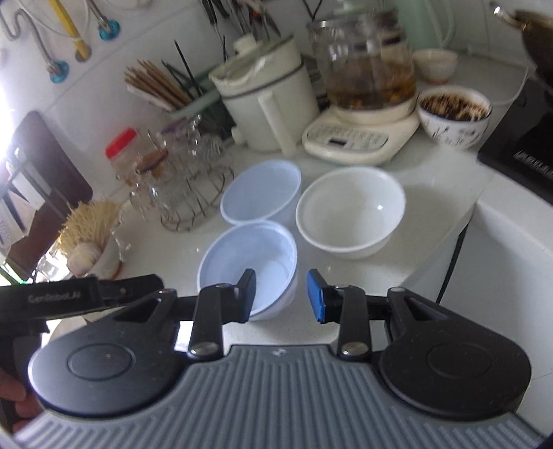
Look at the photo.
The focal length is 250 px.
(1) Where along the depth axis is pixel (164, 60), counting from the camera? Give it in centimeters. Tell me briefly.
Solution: Measured from the camera, pixel (164, 60) is 49.7 centimeters away.
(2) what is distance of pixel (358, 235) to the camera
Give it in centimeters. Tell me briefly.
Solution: Pixel (358, 235) sits 29.1 centimeters from the camera.
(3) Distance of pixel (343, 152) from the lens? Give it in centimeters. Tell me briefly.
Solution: The distance between the lens and pixel (343, 152) is 34.9 centimeters.
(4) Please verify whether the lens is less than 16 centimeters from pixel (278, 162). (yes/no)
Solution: No.
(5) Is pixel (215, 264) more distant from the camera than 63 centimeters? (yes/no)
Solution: No.
